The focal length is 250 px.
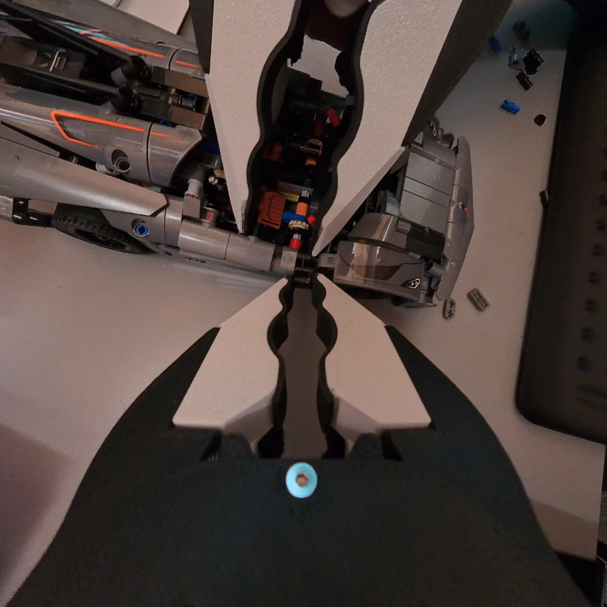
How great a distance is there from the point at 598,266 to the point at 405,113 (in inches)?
8.37

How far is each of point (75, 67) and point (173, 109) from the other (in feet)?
0.142

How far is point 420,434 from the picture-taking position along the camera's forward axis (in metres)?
0.061

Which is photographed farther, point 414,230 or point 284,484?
point 414,230

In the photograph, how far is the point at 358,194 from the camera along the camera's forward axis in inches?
4.38

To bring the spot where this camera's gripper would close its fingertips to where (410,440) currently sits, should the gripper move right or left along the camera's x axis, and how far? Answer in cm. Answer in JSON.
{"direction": "right", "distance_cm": 2.5}

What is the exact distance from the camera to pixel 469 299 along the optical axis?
0.649ft

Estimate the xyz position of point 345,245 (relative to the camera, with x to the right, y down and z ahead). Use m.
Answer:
(0.023, -0.031, 0.138)

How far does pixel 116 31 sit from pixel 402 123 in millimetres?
148

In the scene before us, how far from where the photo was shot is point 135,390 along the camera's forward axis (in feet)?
0.530

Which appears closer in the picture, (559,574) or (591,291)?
(559,574)

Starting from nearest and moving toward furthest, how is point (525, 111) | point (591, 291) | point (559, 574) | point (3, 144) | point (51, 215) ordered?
point (559, 574) < point (3, 144) < point (51, 215) < point (591, 291) < point (525, 111)

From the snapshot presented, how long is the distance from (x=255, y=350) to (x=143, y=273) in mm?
131

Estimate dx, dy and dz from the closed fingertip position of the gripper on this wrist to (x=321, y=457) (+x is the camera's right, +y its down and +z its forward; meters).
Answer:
(0.012, 0.118, 0.018)

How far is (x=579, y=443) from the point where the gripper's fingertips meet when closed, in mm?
245

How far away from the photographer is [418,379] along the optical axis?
2.91 inches

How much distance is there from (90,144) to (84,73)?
31mm

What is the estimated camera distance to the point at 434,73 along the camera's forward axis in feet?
0.276

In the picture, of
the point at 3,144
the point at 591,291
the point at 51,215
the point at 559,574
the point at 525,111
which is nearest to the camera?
the point at 559,574

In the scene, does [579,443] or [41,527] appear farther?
[579,443]

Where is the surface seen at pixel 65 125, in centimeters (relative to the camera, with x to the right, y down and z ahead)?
(-10.3, -7.7, 11.0)

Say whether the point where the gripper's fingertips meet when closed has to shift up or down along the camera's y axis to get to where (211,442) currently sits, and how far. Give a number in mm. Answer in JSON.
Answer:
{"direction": "down", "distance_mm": 48}

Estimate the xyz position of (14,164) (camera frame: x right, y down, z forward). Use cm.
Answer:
(-12.4, -6.0, 10.9)

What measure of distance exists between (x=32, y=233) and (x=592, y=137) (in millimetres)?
425

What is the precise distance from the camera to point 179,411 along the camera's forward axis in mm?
66

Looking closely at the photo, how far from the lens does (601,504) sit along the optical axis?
0.216 meters

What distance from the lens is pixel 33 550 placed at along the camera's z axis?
0.144 m
